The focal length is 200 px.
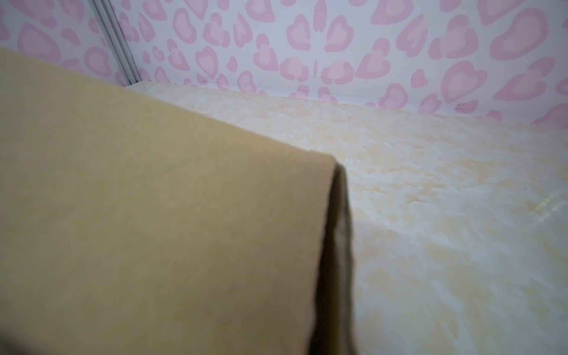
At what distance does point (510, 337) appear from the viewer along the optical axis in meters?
0.152

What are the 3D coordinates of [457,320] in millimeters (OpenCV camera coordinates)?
(142, 108, 161)

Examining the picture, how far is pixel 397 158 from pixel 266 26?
40.3cm

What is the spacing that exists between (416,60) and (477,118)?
0.184m

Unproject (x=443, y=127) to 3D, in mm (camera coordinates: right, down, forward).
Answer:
(312, -93, 386)

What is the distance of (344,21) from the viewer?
41.4 cm

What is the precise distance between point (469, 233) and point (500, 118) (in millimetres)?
376

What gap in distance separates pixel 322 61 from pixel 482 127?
0.347m

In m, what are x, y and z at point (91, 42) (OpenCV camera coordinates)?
(-0.530, -0.354, 0.551)

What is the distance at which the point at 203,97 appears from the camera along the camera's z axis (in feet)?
1.680

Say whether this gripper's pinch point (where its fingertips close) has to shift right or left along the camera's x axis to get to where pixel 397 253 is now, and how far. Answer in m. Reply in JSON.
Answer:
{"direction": "right", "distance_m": 0.118}

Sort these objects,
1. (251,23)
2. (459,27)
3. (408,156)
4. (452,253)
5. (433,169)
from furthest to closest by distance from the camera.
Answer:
(251,23)
(459,27)
(408,156)
(433,169)
(452,253)

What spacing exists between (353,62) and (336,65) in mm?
37

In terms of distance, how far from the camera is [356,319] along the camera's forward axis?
162 millimetres

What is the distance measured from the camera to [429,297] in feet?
0.568

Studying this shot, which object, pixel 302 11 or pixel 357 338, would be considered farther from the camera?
pixel 302 11

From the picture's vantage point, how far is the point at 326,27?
0.429 m

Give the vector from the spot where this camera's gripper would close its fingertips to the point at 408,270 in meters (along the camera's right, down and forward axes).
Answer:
(0.122, 0.032, 0.096)

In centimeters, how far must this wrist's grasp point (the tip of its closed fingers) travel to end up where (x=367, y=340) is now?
11.0

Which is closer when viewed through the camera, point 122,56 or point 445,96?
point 445,96

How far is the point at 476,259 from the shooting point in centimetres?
19.7

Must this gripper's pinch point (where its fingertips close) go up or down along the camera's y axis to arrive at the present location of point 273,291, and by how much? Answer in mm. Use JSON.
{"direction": "up", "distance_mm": 20}

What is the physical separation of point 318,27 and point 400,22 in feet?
0.527

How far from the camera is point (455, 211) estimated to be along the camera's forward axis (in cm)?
24.0

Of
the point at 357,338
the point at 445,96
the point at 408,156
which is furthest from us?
the point at 445,96

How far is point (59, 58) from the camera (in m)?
0.500
